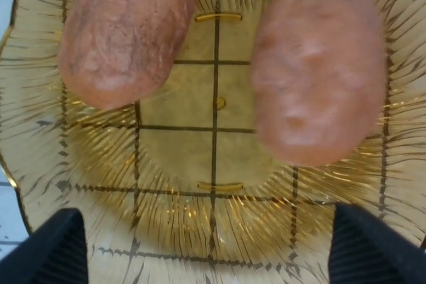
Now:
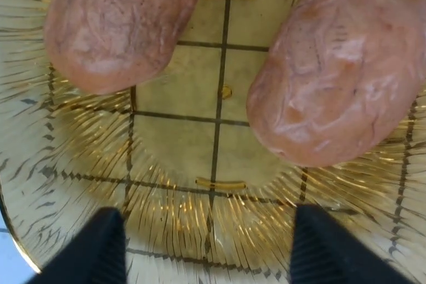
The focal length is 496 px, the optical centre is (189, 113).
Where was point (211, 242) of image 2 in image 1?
[215, 240]
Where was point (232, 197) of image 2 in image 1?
[231, 197]
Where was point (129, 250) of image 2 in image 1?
[141, 254]
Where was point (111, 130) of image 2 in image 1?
[119, 144]
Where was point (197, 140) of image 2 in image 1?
[196, 148]
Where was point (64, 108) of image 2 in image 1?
[76, 126]
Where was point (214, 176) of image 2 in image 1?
[214, 180]
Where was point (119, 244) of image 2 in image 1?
on the gripper
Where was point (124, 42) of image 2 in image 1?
[127, 60]
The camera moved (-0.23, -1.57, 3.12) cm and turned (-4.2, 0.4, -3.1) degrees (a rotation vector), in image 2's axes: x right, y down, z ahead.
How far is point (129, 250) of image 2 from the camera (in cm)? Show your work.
Same point in image 1: (141, 254)
Lens distortion: small
Corrected for the turn = (141, 254) rotated by (4.2, -0.4, 3.1) degrees = (132, 213)
Parallax in y = 213 - 250 = -37 px
Pixels from centre = 213 - 113 = 100 px
Depth = (focal length * move down - pixels from centre * move ahead) / parallax = (496 * (-1.57) - 100 * 3.12) / (-37) = (-778.72 - 312) / (-37) = -1090.72 / (-37) = 29.5 cm
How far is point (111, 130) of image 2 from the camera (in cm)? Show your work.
Same point in image 1: (119, 144)
Lens distortion: small
Corrected for the turn = (119, 144) rotated by (4.2, -0.4, 3.1) degrees = (115, 104)
Parallax in y = 104 - 130 = -26 px
Pixels from centre = 104 - 113 = -9 px
Depth = (focal length * move down - pixels from centre * move ahead) / parallax = (496 * (-1.57) - (-9) * 3.12) / (-26) = (-778.72 - (-28.08)) / (-26) = -750.64 / (-26) = 28.9 cm
